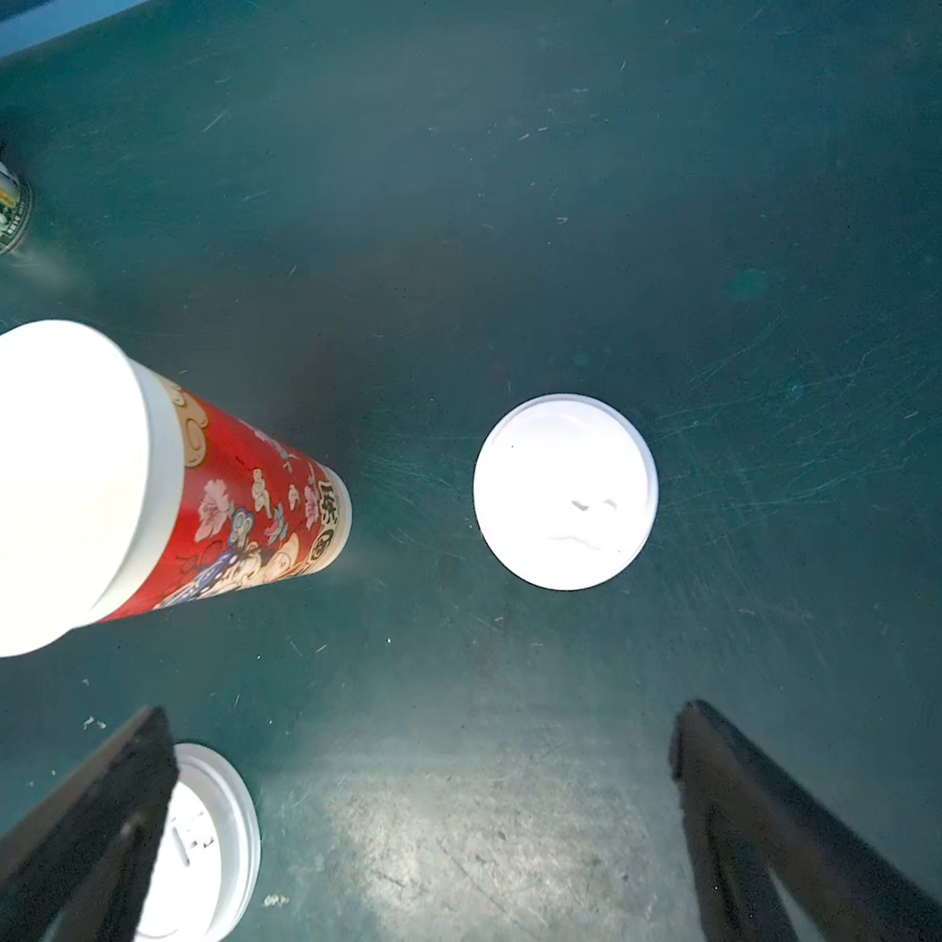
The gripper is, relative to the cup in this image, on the right.
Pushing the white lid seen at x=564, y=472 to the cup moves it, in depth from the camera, closer
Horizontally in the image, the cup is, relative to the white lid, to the left.
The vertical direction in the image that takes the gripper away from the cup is down.
